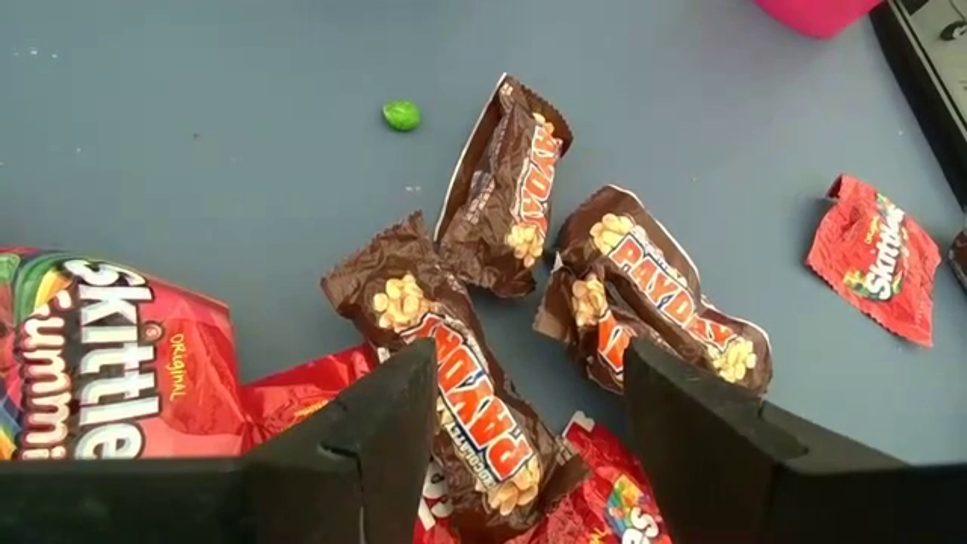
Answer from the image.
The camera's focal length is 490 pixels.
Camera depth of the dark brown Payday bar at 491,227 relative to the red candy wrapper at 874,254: closer.
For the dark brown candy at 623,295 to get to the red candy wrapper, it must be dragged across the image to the right.
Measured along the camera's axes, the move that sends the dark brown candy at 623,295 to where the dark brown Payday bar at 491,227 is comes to 47 mm left, 23 mm up and 12 mm back.
